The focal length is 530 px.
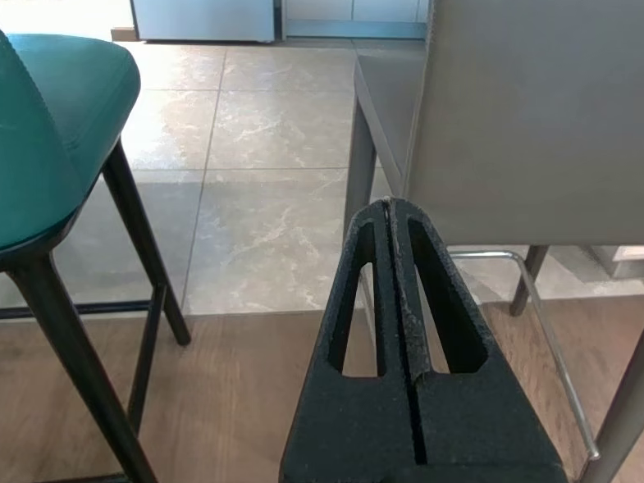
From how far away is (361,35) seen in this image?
8.452ft

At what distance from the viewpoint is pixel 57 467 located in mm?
892

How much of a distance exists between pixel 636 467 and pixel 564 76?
80.5 centimetres

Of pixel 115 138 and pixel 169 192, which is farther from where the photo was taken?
pixel 169 192

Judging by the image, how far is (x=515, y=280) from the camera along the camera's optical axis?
126.4 cm

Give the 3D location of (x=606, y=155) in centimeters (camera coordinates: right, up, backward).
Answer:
(25.2, 7.6, -45.6)

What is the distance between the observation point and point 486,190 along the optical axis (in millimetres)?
473

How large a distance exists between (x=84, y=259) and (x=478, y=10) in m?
1.144

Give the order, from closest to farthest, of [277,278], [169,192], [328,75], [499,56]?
1. [499,56]
2. [277,278]
3. [169,192]
4. [328,75]

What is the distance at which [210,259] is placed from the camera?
4.268ft

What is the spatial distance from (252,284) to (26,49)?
27.53 inches

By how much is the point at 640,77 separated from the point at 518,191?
0.132m

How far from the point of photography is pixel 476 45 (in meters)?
0.392

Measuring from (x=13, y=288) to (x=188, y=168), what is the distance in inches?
23.77

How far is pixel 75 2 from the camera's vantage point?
110.03 inches

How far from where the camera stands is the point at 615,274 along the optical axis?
1280 millimetres

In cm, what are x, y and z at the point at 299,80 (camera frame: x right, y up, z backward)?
(-9.1, 65.9, -217.9)

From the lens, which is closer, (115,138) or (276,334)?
(115,138)

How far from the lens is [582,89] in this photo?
416 mm

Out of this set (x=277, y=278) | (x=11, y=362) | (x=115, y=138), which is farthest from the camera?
(x=277, y=278)

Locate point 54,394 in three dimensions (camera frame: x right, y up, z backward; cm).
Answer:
(-48.6, -27.8, -99.0)

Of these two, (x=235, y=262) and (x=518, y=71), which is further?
(x=235, y=262)

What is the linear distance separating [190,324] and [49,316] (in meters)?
0.593
